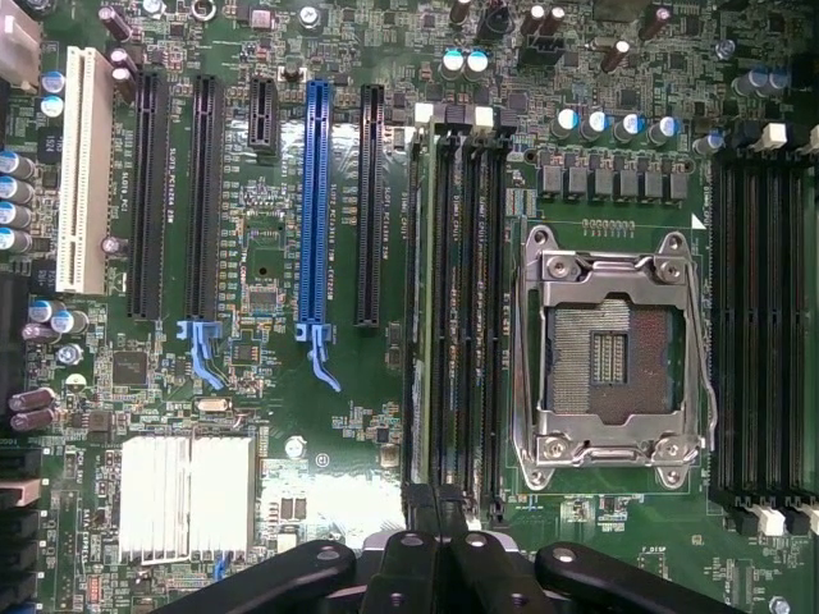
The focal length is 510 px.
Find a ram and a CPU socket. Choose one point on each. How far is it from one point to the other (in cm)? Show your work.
Ram: at (420, 293), depth ≈ 19.3 cm
CPU socket: at (613, 346), depth ≈ 20.0 cm
Offset across the image ≈ 8.0 cm
Depth offset = 20.0 − 19.3 = 0.7 cm
Total distance = √(offset across the image² + depth offset²) = √(8.0² + 0.7²) = 8.0 cm
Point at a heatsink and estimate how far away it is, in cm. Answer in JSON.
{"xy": [187, 498], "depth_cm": 17.9}
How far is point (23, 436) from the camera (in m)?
0.18
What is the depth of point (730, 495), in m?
0.20
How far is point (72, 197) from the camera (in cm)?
17.4
